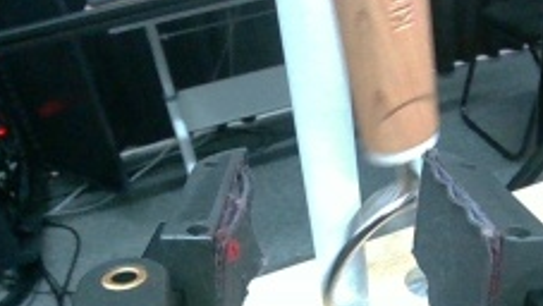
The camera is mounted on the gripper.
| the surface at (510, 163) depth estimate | 5.2 ft |
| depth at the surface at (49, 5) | 4.9 ft |
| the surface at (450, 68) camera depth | 7.5 ft |
